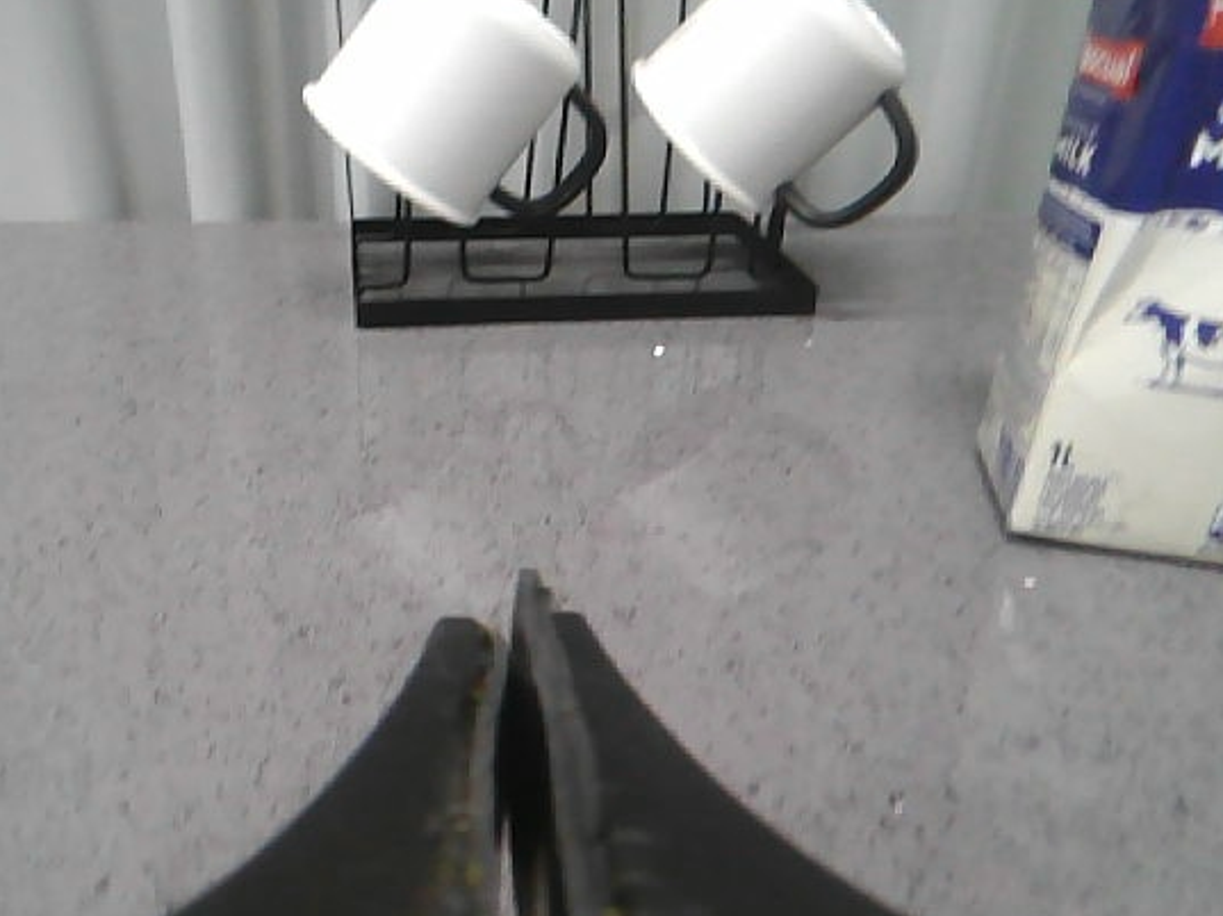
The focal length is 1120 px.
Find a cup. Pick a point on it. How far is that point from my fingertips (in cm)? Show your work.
Where the fingertips would meet: pixel (498, 759), depth ≈ 11.6 cm
Cup: pixel (782, 62), depth ≈ 47.3 cm
Ahead = object depth − fingertip depth = 47.3 − 11.6 = 35.7 cm
Right of the fingertips ≈ 11.8 cm
Down from the fingertips ≈ -19.1 cm
Straight-line distance = √(ahead² + right² + down²) = √(35.7² + 11.8² + (-19.1)²) = 42.2 cm
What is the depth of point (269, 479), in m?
0.402
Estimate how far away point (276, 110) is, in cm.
66.4
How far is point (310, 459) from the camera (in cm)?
41.6
